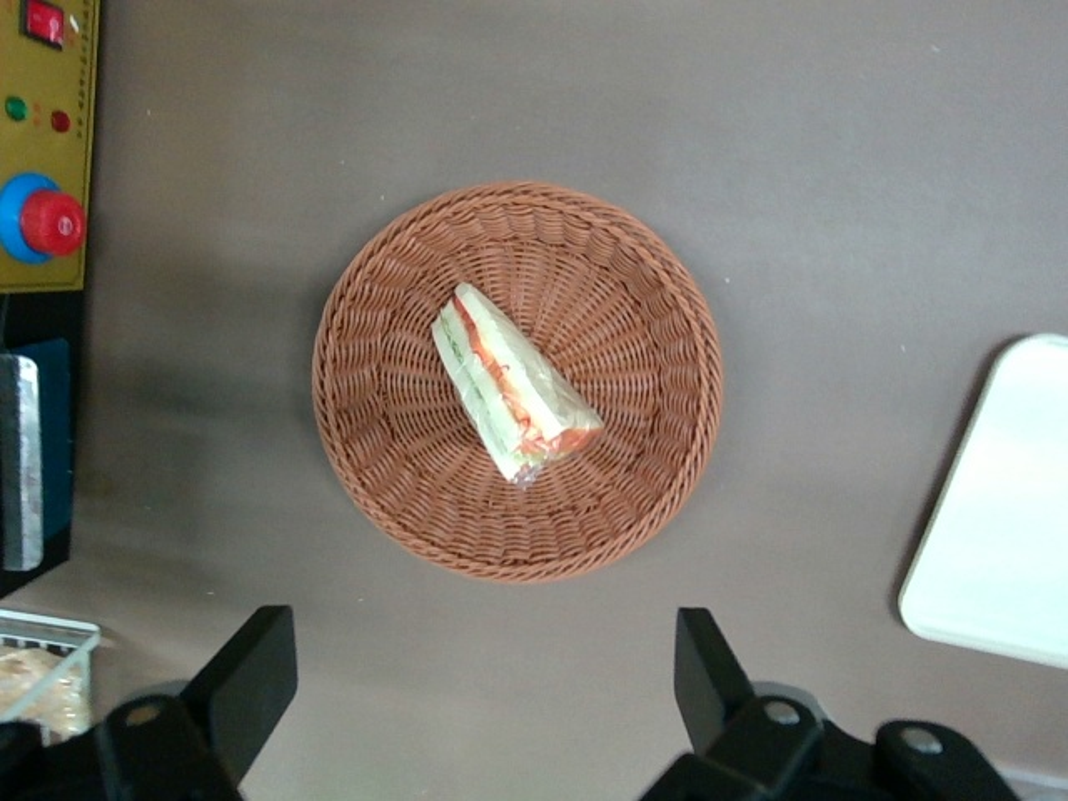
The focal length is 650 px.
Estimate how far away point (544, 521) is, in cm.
52.6
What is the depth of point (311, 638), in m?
0.586
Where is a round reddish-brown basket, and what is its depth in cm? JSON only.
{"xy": [643, 324], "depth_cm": 49.2}
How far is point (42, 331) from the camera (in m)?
0.460
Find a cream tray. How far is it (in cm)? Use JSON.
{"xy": [1000, 518], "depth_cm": 52.9}
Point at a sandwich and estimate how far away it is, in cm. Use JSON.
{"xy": [509, 386], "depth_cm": 41.5}
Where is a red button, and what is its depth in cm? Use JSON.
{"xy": [54, 222], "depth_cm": 42.7}
